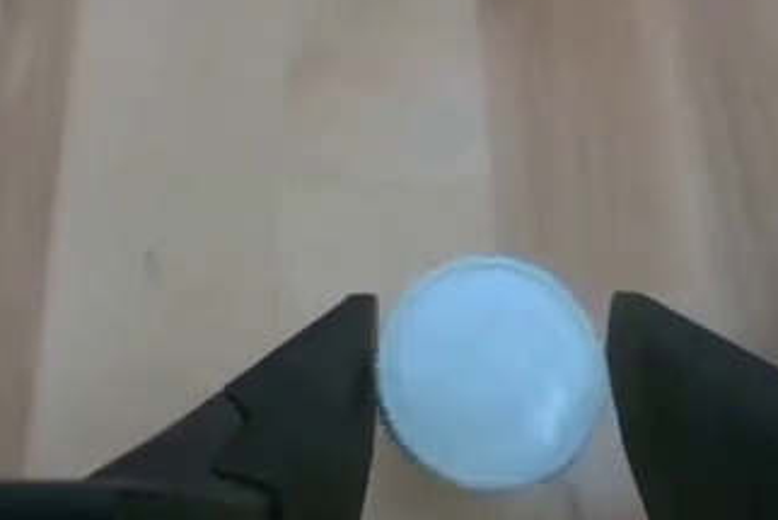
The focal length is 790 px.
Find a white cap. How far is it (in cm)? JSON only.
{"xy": [491, 364], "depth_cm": 9.7}
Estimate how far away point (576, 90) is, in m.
0.175
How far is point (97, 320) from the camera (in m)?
0.147
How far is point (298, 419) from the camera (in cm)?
6.9
